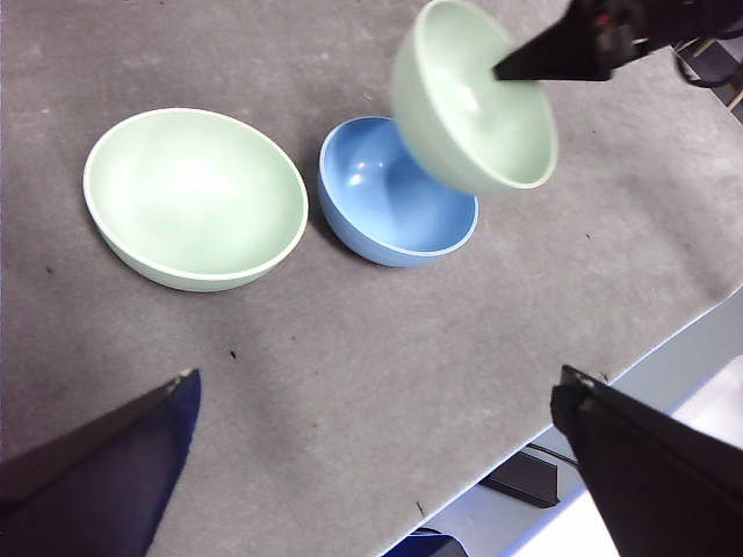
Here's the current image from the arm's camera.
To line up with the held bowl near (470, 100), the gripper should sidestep right.
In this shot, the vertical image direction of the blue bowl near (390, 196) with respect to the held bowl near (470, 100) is down.
